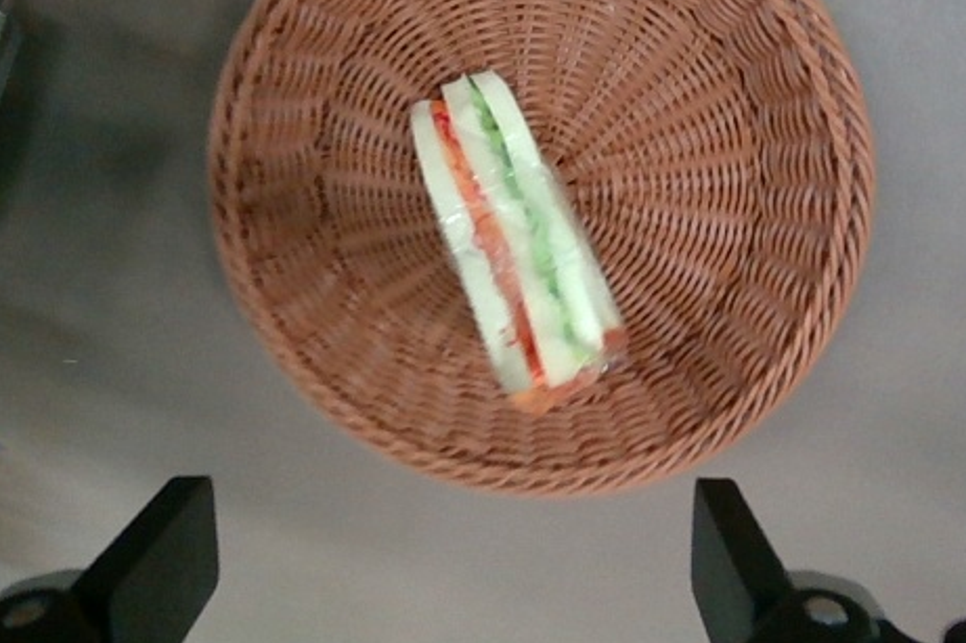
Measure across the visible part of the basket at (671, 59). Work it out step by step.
Physical size: about 28.9 cm
Edge pixels: (210, 173), (872, 173)
Apparent size = 872 - 210 = 662 px
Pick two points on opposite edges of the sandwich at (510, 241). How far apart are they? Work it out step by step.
Physical size: about 5.1 cm
Edge pixels: (456, 263), (573, 217)
Apparent size = sqrt((573 - 456)^2 + (263 - 217)^2) = 126 px
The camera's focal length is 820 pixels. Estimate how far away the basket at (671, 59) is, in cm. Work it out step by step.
Distance = focal length * physical size / apparent size = 820 * 28.9 / 662 = 35.8 cm
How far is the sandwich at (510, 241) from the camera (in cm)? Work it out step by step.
Distance = focal length * physical size / apparent size = 820 * 5.1 / 126 = 33.2 cm
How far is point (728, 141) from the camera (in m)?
0.380
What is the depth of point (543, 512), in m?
0.468
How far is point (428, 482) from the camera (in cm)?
46.9
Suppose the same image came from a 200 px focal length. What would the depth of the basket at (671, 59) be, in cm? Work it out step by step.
Distance = focal length * physical size / apparent size = 200 * 28.9 / 662 = 8.7 cm
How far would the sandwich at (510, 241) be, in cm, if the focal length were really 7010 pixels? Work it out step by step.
Distance = focal length * physical size / apparent size = 7010 * 5.1 / 126 = 283.7 cm
